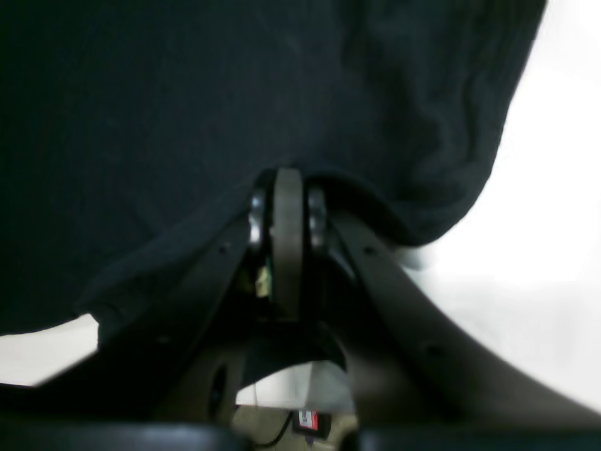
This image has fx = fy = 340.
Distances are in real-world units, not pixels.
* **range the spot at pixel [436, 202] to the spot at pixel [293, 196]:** 78 mm.
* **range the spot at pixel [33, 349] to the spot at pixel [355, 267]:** 242 mm.
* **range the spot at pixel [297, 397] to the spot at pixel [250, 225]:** 124 mm.
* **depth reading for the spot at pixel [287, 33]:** 166 mm.
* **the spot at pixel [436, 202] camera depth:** 147 mm.
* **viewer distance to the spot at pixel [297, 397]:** 178 mm.
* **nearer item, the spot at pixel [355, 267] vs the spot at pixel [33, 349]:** The spot at pixel [355, 267].
